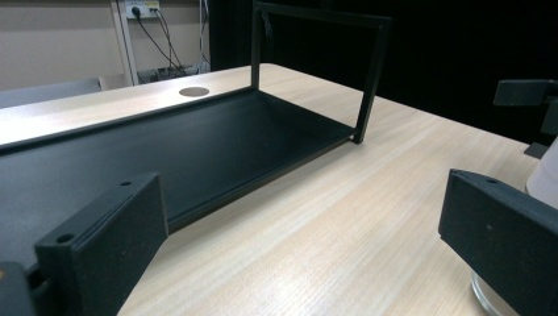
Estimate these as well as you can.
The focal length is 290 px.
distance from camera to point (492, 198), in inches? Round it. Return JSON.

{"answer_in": 3}

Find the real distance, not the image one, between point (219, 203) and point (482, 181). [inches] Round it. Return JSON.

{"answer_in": 8}

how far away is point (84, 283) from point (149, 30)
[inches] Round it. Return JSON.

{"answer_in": 68}

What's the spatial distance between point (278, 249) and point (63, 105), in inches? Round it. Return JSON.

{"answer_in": 15}

